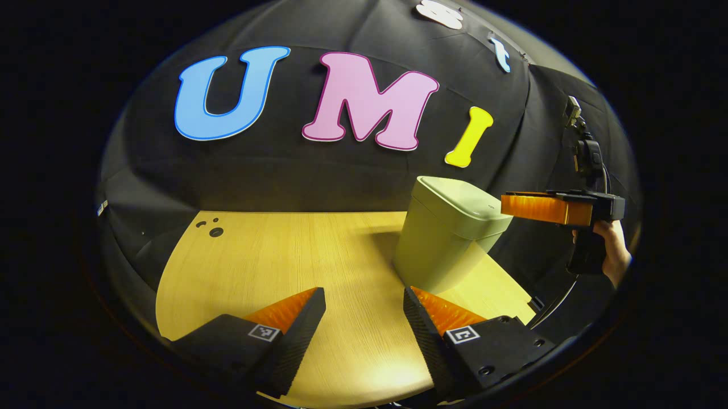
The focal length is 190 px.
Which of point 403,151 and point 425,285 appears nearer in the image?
point 425,285

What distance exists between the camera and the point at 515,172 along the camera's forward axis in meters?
0.63

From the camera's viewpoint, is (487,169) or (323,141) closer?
(323,141)

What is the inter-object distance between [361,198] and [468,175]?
0.45 meters

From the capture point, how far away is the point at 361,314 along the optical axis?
1.061 feet

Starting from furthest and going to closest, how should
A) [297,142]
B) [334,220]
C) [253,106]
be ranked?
[334,220] > [297,142] > [253,106]

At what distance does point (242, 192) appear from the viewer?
478mm

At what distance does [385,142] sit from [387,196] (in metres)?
0.23

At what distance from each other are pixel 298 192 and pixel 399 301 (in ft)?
1.48

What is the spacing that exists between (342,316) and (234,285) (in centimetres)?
25.8

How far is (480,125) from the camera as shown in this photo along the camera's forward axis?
19.97 inches

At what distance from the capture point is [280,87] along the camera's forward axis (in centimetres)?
29.9

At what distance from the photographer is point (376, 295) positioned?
0.38 m

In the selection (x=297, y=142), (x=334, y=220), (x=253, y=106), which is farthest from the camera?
(x=334, y=220)

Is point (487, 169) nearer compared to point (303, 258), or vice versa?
point (303, 258)

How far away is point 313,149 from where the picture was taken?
44.9 centimetres

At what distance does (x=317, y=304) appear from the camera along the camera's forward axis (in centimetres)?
12.1

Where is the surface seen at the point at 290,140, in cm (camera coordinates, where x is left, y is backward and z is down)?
(19.0, -41.0, -20.4)

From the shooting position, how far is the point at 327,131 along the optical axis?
42.1 centimetres

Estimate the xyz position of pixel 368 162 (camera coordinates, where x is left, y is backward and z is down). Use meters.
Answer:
(-0.011, -0.521, -0.158)

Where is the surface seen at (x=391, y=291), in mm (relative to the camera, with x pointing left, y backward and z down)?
(-64, -397, 225)

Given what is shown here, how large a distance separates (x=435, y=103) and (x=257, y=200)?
2.134 feet

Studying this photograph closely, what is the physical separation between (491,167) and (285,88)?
0.84 metres
